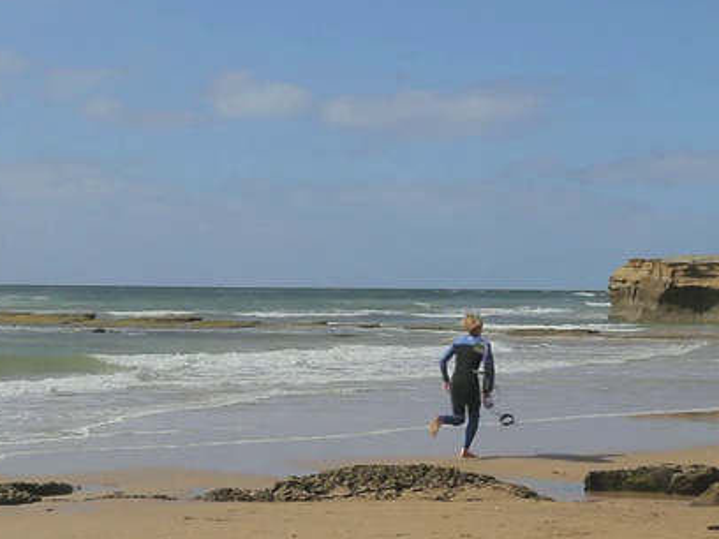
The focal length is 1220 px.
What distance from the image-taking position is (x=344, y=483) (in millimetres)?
9619

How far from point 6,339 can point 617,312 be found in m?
33.6

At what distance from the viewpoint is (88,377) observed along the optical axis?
880 inches

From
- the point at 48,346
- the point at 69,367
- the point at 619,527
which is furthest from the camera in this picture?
the point at 48,346

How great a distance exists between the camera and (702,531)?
750cm

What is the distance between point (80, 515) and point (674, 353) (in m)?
26.4

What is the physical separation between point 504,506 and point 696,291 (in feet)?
162

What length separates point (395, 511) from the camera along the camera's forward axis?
332 inches

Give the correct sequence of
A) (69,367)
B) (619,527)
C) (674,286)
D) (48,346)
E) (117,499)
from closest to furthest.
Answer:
(619,527)
(117,499)
(69,367)
(48,346)
(674,286)

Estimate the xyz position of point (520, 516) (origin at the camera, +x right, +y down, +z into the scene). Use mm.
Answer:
(1075, 1651, 8107)

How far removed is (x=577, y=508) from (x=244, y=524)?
7.63 ft

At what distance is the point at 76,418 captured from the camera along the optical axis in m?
15.6

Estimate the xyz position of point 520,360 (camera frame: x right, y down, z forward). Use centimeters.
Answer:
(392, 221, 2951)

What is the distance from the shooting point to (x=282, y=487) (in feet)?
31.2

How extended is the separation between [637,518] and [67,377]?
16083 mm

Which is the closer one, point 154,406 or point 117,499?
point 117,499

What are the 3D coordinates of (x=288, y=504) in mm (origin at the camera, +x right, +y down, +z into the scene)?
(-518, 1713, 8925)

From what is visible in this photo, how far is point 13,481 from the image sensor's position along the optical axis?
33.4ft

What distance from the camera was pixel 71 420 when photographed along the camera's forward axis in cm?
1536

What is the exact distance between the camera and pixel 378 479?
31.7 ft

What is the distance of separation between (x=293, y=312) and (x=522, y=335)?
3109 cm

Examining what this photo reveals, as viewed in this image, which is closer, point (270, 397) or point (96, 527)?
point (96, 527)

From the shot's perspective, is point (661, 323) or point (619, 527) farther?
point (661, 323)
